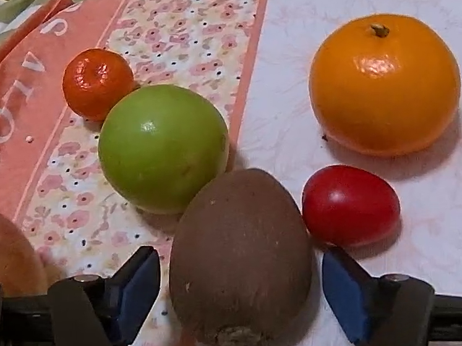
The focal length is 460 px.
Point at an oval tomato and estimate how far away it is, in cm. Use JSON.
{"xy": [349, 206], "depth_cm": 15.5}
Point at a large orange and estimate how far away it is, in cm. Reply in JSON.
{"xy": [385, 92], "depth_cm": 16.1}
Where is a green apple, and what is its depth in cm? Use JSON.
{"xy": [163, 147], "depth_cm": 17.3}
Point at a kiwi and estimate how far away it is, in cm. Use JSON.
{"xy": [240, 249], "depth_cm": 14.4}
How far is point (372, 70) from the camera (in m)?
0.163
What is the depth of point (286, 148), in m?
0.208
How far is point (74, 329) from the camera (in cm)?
7.5
